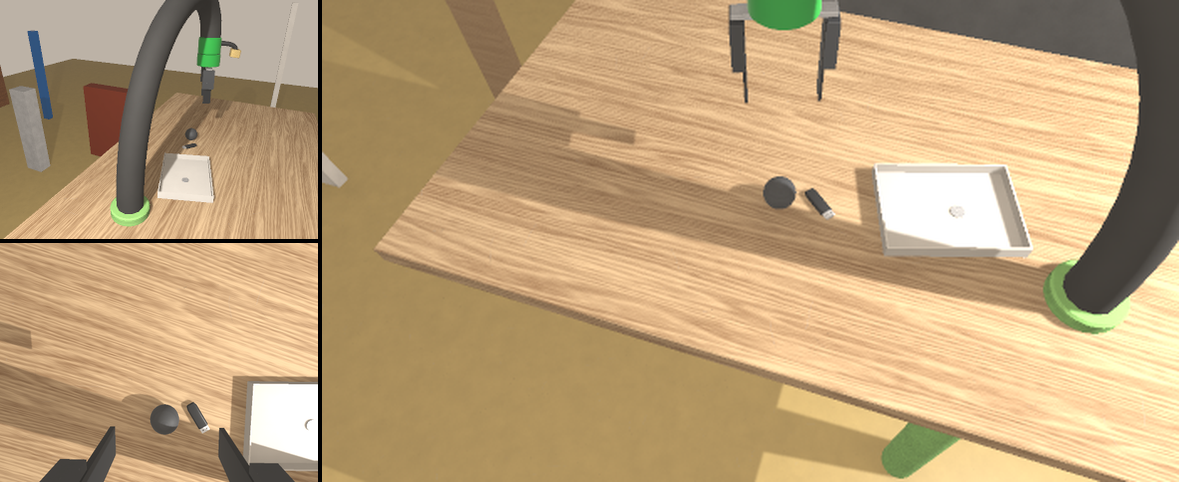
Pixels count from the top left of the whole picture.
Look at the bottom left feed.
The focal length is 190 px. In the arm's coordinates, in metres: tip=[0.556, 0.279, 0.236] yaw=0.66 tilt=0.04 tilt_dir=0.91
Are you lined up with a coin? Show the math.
Coin: at (312, 425)
Where the gripper would land: (162, 390)
Gap right in the image: about 0.235 m
Gap up in the image: about -0.054 m
Image right, in the arm's axes = (cos(yaw), sin(yaw)) = (cos(0.66), sin(0.66)) = (0.790, 0.613)
Image up, in the arm's axes = (-sin(yaw), cos(yaw)) = (-0.613, 0.790)
Move = gap right * image right + gap up * image up = 0.235 * (0.790, 0.613) + (-0.054) * (-0.613, 0.790) = (0.219, 0.101) m
Goal = tip + move = (0.556, 0.279) + (0.219, 0.101) = (0.775, 0.380) m
Distance to move = sqrt(0.219^2 + 0.101^2) = 0.241 m
Lined up (within 0.02 m)? 0.241 >= 0.02, so no
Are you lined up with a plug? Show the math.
Plug: at (197, 417)
Where the gripper would land: (162, 390)
Gap right in the image: about 0.054 m
Gap up in the image: about -0.039 m
Image right, in the arm's axes = (cos(yaw), sin(yaw)) = (cos(0.66), sin(0.66)) = (0.790, 0.613)
Image up, in the arm's axes = (-sin(yaw), cos(yaw)) = (-0.613, 0.790)
Move = gap right * image right + gap up * image up = 0.054 * (0.790, 0.613) + (-0.039) * (-0.613, 0.790) = (0.067, 0.002) m
Goal = tip + move = (0.556, 0.279) + (0.067, 0.002) = (0.623, 0.281) m
Distance to move = sqrt(0.067^2 + 0.002^2) = 0.067 m
Lined up (within 0.02 m)? 0.067 >= 0.02, so no
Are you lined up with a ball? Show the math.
Ball: at (164, 419)
Where the gripper would land: (162, 390)
Gap right in the image: about 0.002 m
Gap up in the image: about -0.029 m
Image right, in the arm's axes = (cos(yaw), sin(yaw)) = (cos(0.66), sin(0.66)) = (0.790, 0.613)
Image up, in the arm's axes = (-sin(yaw), cos(yaw)) = (-0.613, 0.790)
Move = gap right * image right + gap up * image up = 0.002 * (0.790, 0.613) + (-0.029) * (-0.613, 0.790) = (0.019, -0.022) m
Goal = tip + move = (0.556, 0.279) + (0.019, -0.022) = (0.575, 0.257) m
Distance to move = sqrt(0.019^2 + (-0.022)^2) = 0.029 m
Lined up (within 0.02 m)? 0.029 >= 0.02, so no
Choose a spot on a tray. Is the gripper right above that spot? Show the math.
Tray: at (281, 424)
Where the gripper would land: (162, 390)
Gap right in the image: about 0.189 m
Gap up in the image: about -0.053 m
Image right, in the arm's axes = (cos(yaw), sin(yaw)) = (cos(0.66), sin(0.66)) = (0.790, 0.613)
Image up, in the arm's axes = (-sin(yaw), cos(yaw)) = (-0.613, 0.790)
Move = gap right * image right + gap up * image up = 0.189 * (0.790, 0.613) + (-0.053) * (-0.613, 0.790) = (0.182, 0.074) m
Goal = tip + move = (0.556, 0.279) + (0.182, 0.074) = (0.738, 0.353) m
Distance to move = sqrt(0.182^2 + 0.074^2) = 0.196 m
Lined up (within 0.02 m)? 0.196 >= 0.02, so no
